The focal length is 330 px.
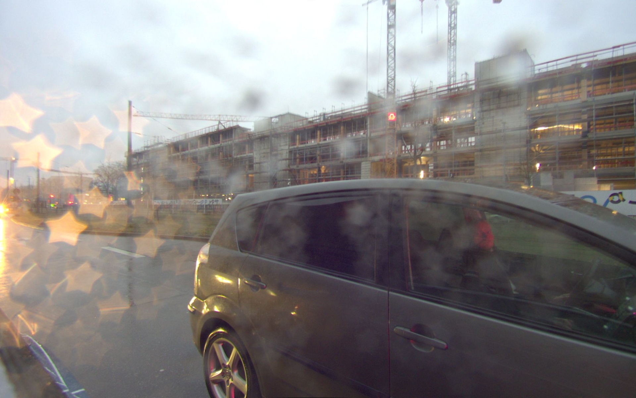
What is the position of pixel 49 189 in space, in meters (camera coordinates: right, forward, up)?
(-40.59, 50.92, 1.18)

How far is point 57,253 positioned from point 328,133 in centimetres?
5813

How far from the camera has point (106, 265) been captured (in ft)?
25.7

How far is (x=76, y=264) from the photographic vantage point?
806 centimetres

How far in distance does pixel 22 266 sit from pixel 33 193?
6457 cm

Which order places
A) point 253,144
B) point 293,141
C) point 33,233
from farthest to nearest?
point 253,144, point 293,141, point 33,233

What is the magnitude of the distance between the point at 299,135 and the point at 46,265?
59.6 m

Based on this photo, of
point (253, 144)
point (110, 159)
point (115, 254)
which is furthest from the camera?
point (253, 144)

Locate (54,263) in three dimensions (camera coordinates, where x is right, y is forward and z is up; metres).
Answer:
(-6.34, 8.10, -1.57)

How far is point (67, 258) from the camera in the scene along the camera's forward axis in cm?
884

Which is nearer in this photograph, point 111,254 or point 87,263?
point 87,263

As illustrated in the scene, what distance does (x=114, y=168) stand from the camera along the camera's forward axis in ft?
99.8

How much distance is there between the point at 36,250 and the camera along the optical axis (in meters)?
10.5

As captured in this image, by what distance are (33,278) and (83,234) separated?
33.5ft

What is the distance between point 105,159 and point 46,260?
82.5ft

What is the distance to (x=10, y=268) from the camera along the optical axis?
300 inches

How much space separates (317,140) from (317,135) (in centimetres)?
93

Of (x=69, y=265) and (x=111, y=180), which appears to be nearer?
(x=69, y=265)

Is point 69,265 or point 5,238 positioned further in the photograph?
point 5,238

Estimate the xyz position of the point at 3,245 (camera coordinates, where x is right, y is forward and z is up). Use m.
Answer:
(-11.18, 11.91, -1.67)

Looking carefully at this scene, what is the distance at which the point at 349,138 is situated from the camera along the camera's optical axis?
183 feet

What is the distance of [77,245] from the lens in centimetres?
1170

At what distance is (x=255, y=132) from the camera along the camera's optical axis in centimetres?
7304
